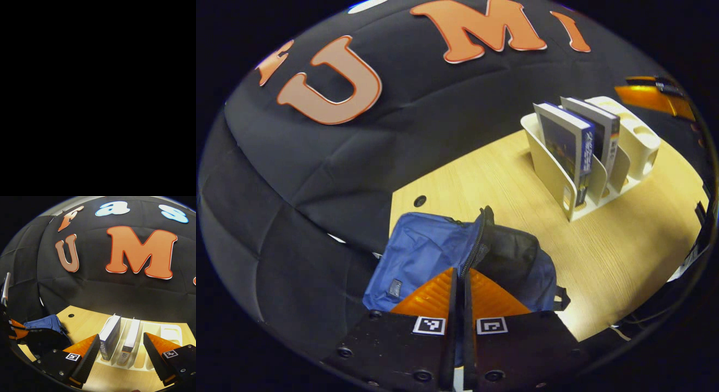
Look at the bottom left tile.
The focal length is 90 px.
Input: How far is the white book at pixel (130, 339) away from the bookshelf at pixel (171, 330) in centimeters? A rough figure will do.
Output: 22 centimetres
Input: Distance from the point at (136, 302) to the blue book at pixel (109, 337) in centimeters? A rough figure will do.
Output: 36 centimetres
Input: how far away is the schoolbag at pixel (45, 322) from the camera in this shot
Answer in centimeters. A rough figure will do.
Output: 46 centimetres
Input: Could you work out the distance between the point at (70, 269) and the schoolbag at pixel (45, 322) in centimeters? A rough figure will do.
Output: 44 centimetres
Input: Is the point at (104, 271) set back farther from the camera than the point at (182, 263)? Yes or no?
Output: yes
Input: Hey, which is nearer the camera, the white book at pixel (130, 339) or the bookshelf at pixel (171, 330)?
Output: the white book
